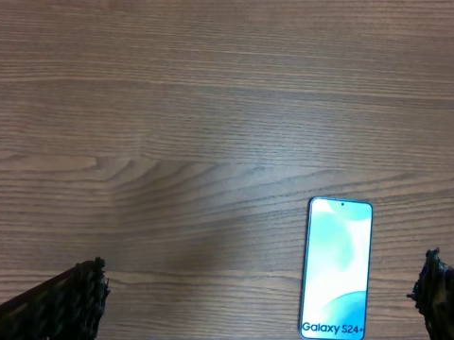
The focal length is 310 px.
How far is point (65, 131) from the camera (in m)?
0.336
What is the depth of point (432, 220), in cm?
37.2
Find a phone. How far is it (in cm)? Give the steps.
Location: (339, 239)
Edge pixels: (305, 267), (368, 271)
Apparent span = √((368 − 305)² + (271 − 267)²) = 63 px
Physical span ≈ 7.4 cm
Depth = focal length × physical span / apparent span = 310 × 7.4 / 63 = 36.4 cm
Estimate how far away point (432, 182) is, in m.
0.376
